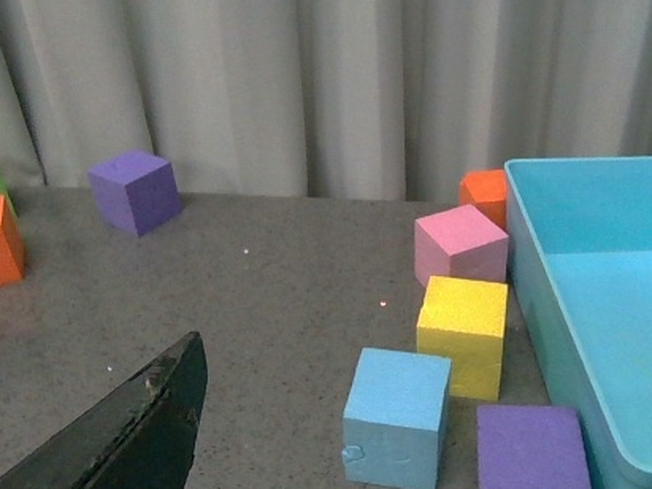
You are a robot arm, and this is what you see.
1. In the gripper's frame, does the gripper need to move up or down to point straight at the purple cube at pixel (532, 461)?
down
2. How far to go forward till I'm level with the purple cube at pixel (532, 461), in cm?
~15cm
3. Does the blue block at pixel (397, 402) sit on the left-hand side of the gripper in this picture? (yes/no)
yes
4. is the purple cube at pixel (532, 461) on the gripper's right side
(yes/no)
yes
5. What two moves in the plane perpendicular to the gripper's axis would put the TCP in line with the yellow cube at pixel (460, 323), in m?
0.03m to the right, then 0.22m down
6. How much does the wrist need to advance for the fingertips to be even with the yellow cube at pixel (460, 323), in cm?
~27cm
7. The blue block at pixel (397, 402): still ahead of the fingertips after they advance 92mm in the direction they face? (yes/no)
yes
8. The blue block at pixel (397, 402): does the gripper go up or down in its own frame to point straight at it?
down
